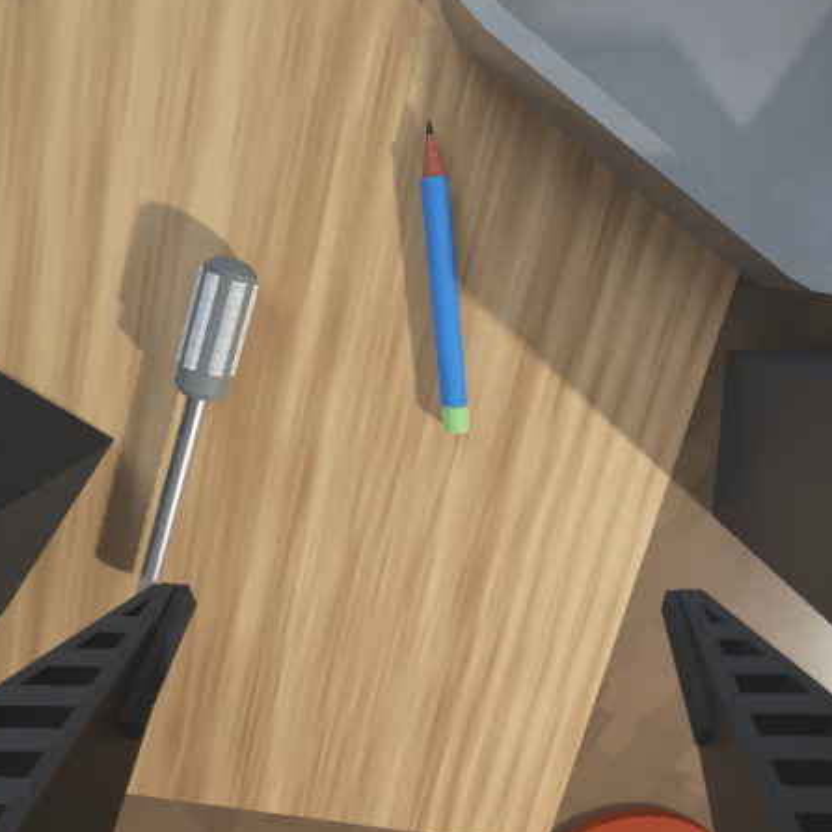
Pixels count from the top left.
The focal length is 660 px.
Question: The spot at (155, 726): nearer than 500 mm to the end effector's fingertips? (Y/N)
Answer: Y

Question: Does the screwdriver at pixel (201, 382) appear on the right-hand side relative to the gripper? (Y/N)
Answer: N

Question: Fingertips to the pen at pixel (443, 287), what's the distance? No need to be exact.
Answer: About 11 cm

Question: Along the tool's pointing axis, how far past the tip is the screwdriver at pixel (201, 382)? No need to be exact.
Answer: About 9 cm

